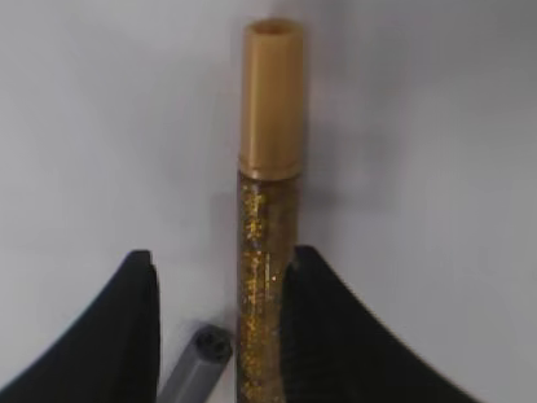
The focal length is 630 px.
How much further along its pointing direction must the tool tip go to reach the level of the gold glitter glue @ (x=264, y=237)? I need it in centimetres. Number only. Answer: 2
Left or right: where is the gold glitter glue @ (x=264, y=237) relative to the jaws? Answer: right
Quick sanity check: is the silver glue @ (x=190, y=372) closer than 8 centimeters to the end effector tips? Write 1 for yes and 0 for no. Answer: 1
